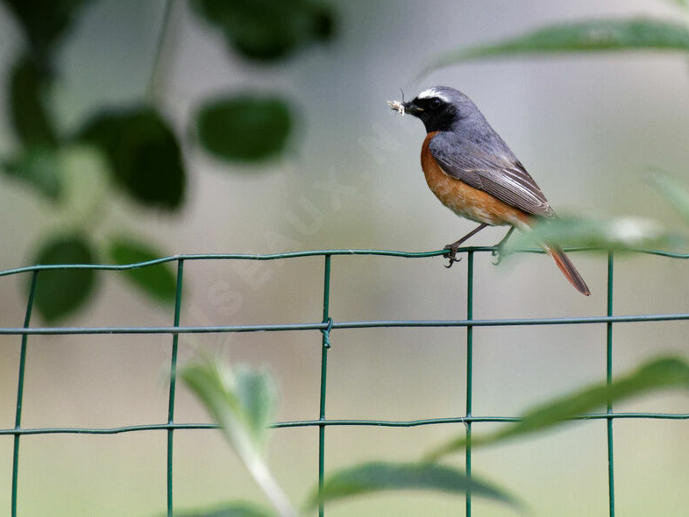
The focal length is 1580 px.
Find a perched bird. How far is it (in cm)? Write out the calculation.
Position in the image: (478, 171)
Edge pixels: (416, 97), (587, 294)
Size in the image = sqrt((587 - 416)**2 + (294 - 97)**2) = 261 px
Physical size ~ 13.2 cm
Distance from the camera = focal length * physical size / size in the image = 1580 * 13.2 / 261 = 79.9 cm
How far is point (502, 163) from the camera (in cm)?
79.6
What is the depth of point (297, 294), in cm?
93.2
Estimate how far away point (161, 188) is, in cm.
59.2
